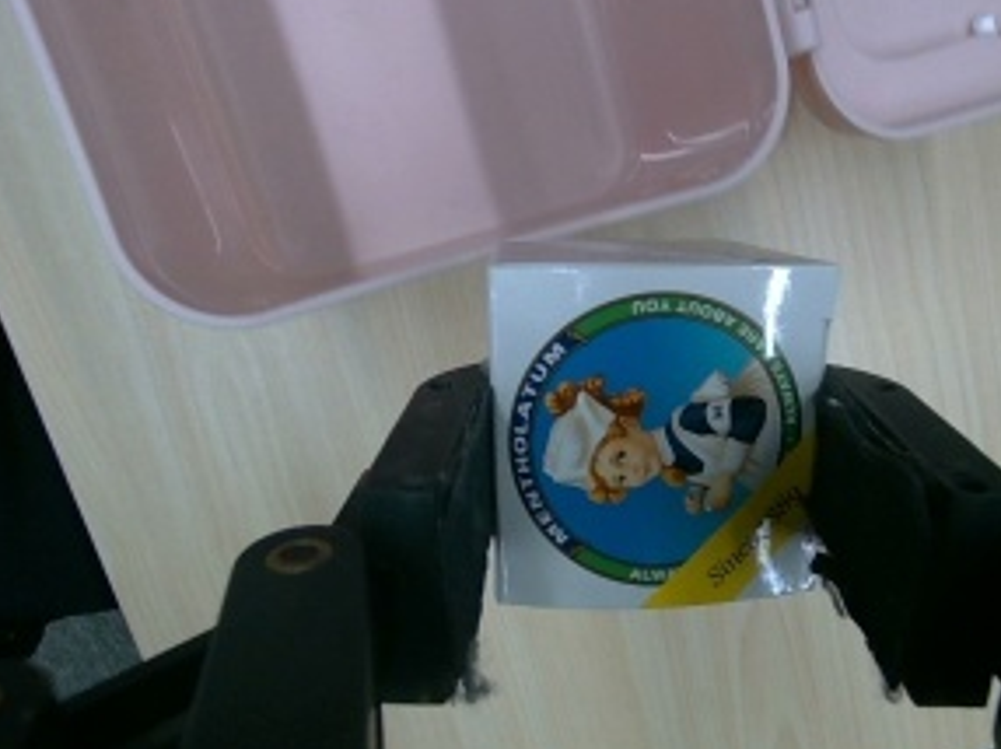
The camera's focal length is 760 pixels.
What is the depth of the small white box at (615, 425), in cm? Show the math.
True size: about 3.9 cm
Endpoints: (495, 425), (810, 425)
Apparent size = 810 - 495 = 315 px
Depth = focal length * true size / apparent size = 760 * 3.9 / 315 = 9.4 cm
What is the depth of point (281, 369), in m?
0.292
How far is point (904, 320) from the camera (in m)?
0.339
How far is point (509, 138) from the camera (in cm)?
29.3
